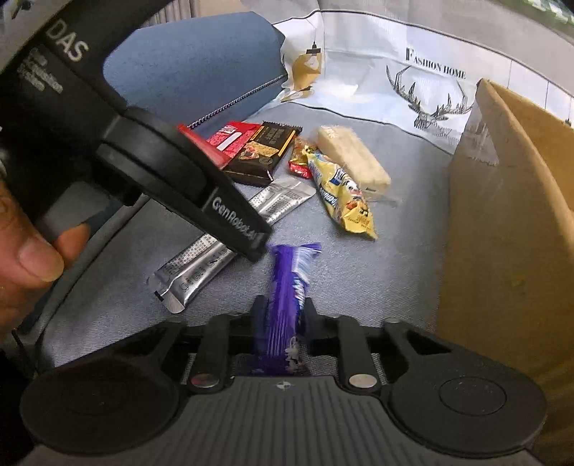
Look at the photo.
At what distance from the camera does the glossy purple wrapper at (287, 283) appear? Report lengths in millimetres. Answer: ~142 millimetres
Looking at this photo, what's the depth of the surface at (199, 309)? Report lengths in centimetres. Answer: ~17.7 centimetres
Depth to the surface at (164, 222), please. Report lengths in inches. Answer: ~9.2 inches
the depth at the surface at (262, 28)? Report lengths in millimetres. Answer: ~337 millimetres
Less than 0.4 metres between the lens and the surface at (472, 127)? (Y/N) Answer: Y
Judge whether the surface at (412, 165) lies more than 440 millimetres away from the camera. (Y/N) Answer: N
